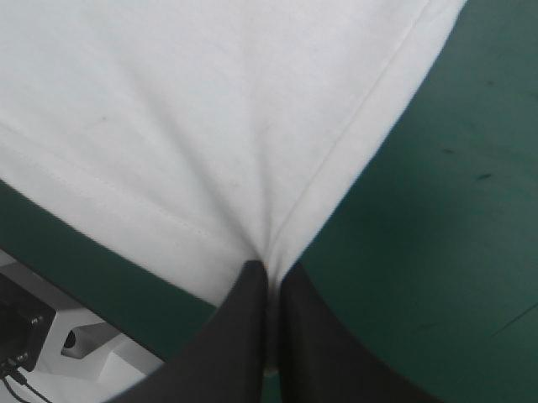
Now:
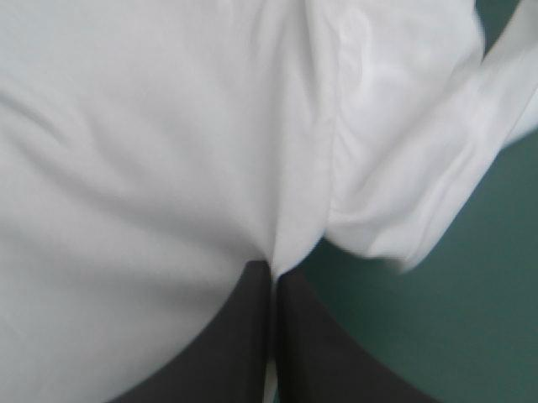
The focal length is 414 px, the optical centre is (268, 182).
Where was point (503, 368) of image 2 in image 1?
out of view
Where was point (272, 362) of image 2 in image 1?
on the gripper
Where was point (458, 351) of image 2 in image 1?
out of view
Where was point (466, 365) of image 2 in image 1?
out of view
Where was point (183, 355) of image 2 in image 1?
on the gripper
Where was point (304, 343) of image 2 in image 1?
on the gripper
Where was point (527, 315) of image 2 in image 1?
out of view
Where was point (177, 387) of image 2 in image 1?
on the gripper
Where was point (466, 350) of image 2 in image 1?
out of view
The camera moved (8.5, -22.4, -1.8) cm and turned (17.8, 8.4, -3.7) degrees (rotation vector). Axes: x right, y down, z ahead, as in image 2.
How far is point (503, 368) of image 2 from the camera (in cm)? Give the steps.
In image 1: out of view, so can't triangulate
Estimated depth ≈ 22.5 cm
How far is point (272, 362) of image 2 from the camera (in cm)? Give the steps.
In image 1: it moves with the camera, so can't triangulate
Estimated depth ≈ 11.2 cm
